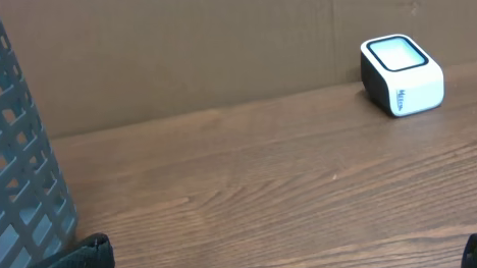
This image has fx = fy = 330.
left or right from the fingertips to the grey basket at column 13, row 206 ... left
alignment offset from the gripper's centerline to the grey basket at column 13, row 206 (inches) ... 7.8 to the left and 3.2 down
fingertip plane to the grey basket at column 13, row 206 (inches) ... 4.8
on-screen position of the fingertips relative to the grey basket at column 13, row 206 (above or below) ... below
